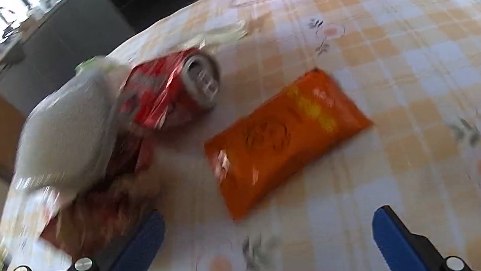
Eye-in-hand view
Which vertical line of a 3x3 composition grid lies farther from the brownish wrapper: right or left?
Right
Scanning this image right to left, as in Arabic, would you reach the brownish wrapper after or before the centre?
After
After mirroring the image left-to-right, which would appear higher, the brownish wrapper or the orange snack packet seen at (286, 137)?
The orange snack packet
